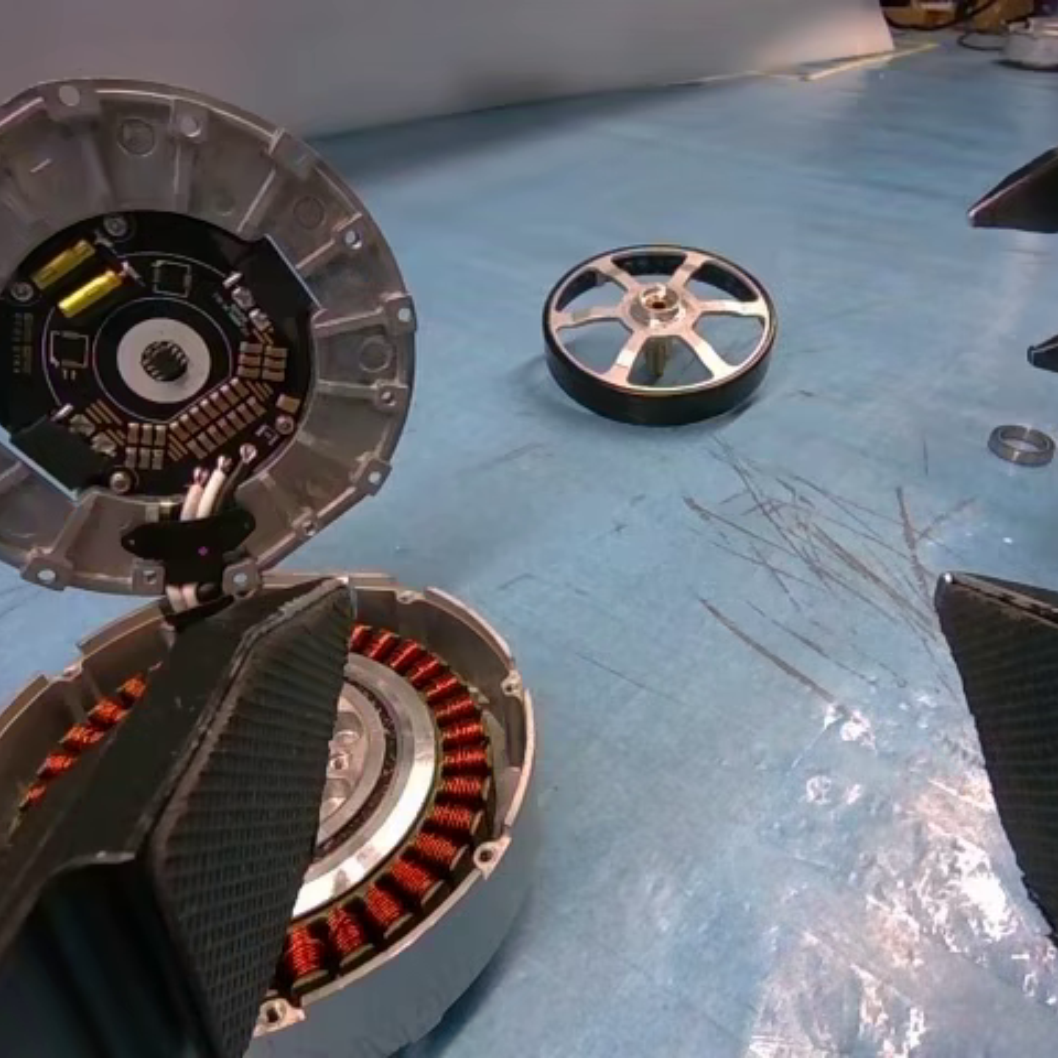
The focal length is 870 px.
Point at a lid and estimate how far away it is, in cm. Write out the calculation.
Location: (131, 287)
Endpoints: (143, 82), (143, 594)
Size in pixels = 594 - 82 = 512 px
Actual size ≈ 8.9 cm
Distance = focal length * actual size / size in pixels = 870 * 8.9 / 512 = 15.1 cm
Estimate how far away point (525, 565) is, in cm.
23.7
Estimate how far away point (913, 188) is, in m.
0.547
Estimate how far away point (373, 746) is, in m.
0.150
